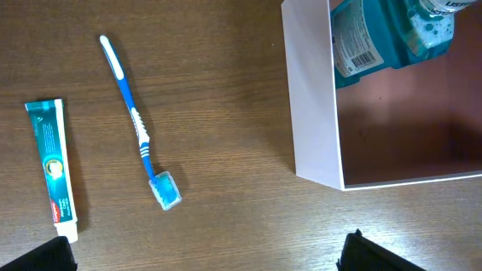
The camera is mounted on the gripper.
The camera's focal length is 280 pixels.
How far sideways must you move the gripper to be aligned with the toothpaste tube?
1. right by 165 mm
2. left by 165 mm
2

Looking at the gripper, is the mouthwash bottle off to its left or its right?
1. left
2. right
2

How far must you still advance to be level with the toothbrush at pixel (160, 181)?
1. 379 mm
2. 176 mm
3. 556 mm
4. 258 mm
2

I need the approach-axis distance from the fingertips to the mouthwash bottle.
1. 56 mm
2. 88 mm
3. 138 mm
3

In the gripper's camera frame: up or down to point at the mouthwash bottle?
1. up
2. down
1

How far ahead of your fingertips is the toothpaste tube, counting only the way the gripper faces?
1. 195 mm
2. 112 mm
1

